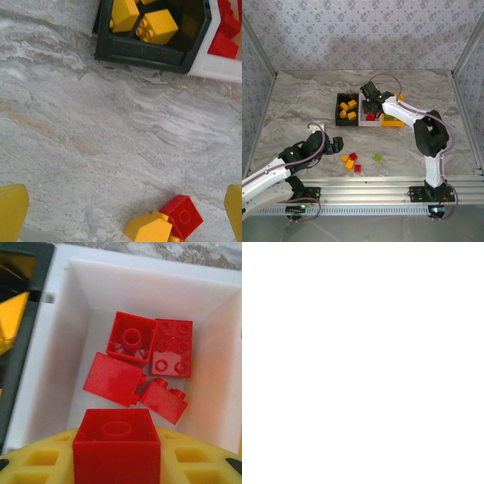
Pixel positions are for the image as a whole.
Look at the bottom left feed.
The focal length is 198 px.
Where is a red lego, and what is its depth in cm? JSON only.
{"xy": [116, 446], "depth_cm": 6.7}
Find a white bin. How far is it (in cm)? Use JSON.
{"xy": [53, 368], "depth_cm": 12.3}
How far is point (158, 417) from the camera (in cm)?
17.6
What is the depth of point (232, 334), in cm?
10.8
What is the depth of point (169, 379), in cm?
17.6
